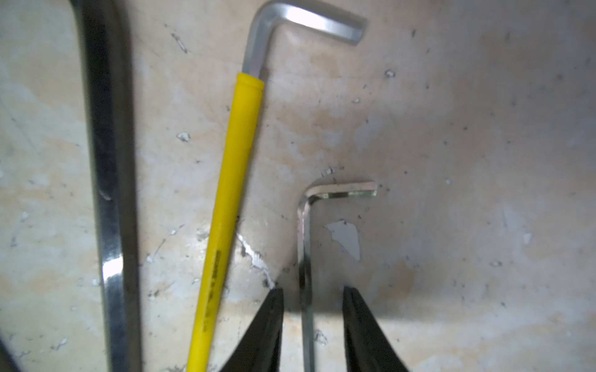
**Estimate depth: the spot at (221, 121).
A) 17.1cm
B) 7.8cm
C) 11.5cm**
B)

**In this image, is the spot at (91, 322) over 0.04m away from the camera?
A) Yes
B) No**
A)

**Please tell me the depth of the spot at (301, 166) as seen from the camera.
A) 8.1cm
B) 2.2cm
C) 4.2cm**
A)

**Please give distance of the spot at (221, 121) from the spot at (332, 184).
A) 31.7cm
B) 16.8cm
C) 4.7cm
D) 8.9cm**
C)

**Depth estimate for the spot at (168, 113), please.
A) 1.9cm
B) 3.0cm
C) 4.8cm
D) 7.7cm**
D)

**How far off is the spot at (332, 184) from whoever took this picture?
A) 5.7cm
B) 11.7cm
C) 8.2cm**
C)

